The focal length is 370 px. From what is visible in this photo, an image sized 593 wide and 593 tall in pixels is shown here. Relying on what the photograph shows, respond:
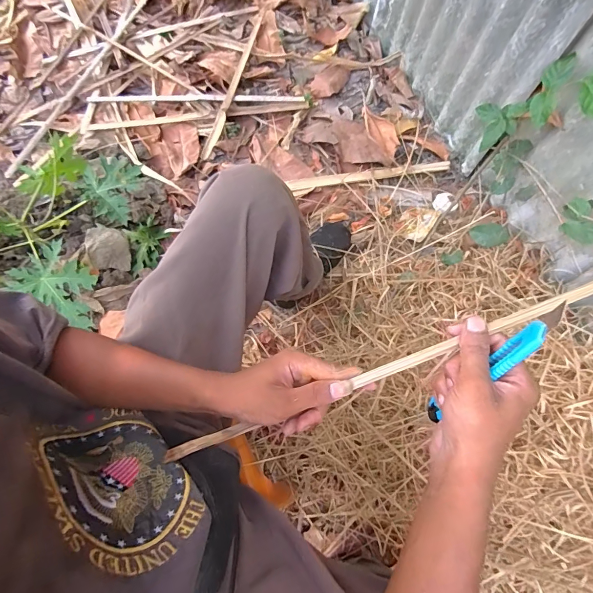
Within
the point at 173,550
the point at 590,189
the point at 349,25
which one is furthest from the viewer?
the point at 349,25

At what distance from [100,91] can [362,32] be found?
827 millimetres

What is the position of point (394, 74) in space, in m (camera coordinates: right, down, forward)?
(0.282, -0.635, 1.072)

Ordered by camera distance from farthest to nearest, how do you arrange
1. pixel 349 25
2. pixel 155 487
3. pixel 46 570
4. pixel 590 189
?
pixel 349 25, pixel 590 189, pixel 155 487, pixel 46 570

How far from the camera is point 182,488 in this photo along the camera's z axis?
1.205 feet

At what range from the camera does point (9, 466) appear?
24.5 centimetres

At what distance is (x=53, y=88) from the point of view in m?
1.068

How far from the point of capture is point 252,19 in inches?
46.79

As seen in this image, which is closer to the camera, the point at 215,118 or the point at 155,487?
the point at 155,487

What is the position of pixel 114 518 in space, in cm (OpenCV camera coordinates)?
(-15.6, 19.0, 32.1)

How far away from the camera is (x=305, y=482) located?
2.323 feet

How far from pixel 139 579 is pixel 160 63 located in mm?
1251

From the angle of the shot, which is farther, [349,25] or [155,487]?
[349,25]

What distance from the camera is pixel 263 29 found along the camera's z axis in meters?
1.163

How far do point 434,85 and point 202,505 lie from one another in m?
1.090

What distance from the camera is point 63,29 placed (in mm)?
1116

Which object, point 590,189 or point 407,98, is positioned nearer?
point 590,189

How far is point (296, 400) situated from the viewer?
33.1 cm

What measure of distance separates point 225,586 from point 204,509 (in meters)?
0.114

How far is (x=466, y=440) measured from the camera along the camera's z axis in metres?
0.278

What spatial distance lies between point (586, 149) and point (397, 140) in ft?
1.389

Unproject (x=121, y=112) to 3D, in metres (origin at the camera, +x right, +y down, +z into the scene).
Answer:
(-0.484, -0.511, 1.038)

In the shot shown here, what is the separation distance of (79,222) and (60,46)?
66.1 cm
